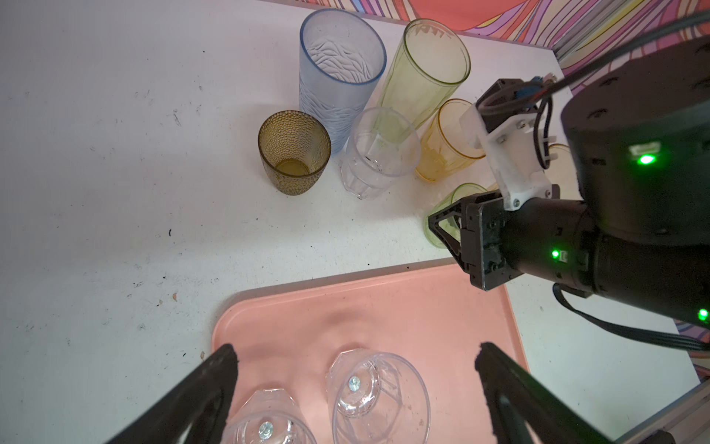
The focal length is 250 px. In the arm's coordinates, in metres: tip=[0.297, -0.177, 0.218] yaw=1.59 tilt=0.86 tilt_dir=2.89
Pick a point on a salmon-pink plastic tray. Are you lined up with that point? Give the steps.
Salmon-pink plastic tray: pixel (420, 315)
Spot straight below the gripper: (299, 331)
Gap right in the picture ~ 0.153 m
Gap up in the picture ~ 0.016 m
Picture right, in the arm's axes = (cos(yaw), sin(yaw)) = (cos(1.59), sin(1.59)) = (-0.019, 1.000)
Picture up, in the arm's axes = (-sin(yaw), cos(yaw)) = (-1.000, -0.019)
Move = gap right * picture right + gap up * picture up = 0.153 * (-0.019, 1.000) + 0.016 * (-1.000, -0.019) = (-0.019, 0.153) m
Goal = tip + move = (0.297, -0.177) + (-0.019, 0.153) = (0.278, -0.024) m
Distance to move = sqrt((-0.019)**2 + 0.153**2) = 0.154 m
Lined up (within 0.02 m)? 0.154 >= 0.02, so no
